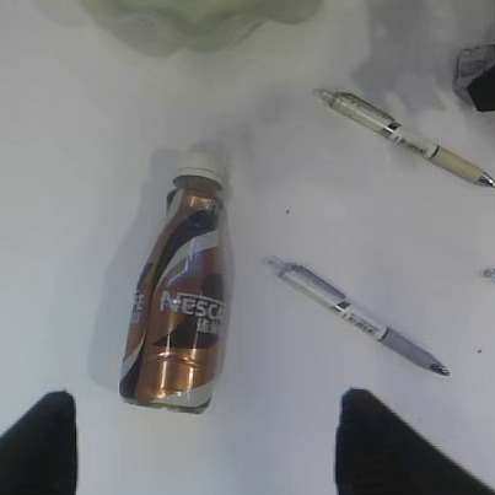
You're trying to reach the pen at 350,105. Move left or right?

Right

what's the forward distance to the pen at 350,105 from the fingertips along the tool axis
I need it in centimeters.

35.4 centimeters

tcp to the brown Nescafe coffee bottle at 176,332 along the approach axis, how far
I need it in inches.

8.5 inches

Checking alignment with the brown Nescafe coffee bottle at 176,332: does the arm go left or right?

Left

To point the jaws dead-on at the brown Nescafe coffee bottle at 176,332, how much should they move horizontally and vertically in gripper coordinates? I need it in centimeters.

Left: 1.7 centimeters, down: 8.6 centimeters

